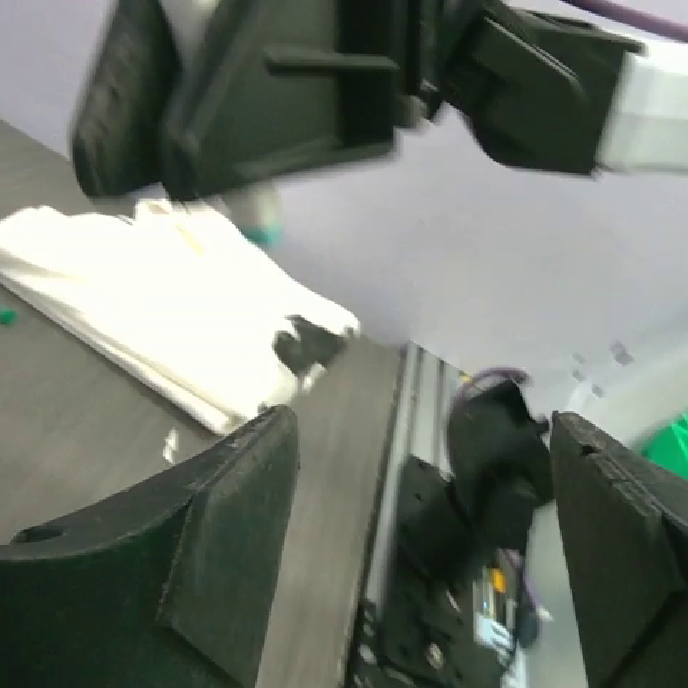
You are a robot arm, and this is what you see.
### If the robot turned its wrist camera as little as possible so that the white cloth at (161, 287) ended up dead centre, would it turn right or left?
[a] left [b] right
[a]

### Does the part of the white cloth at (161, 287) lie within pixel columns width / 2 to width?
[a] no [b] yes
[a]

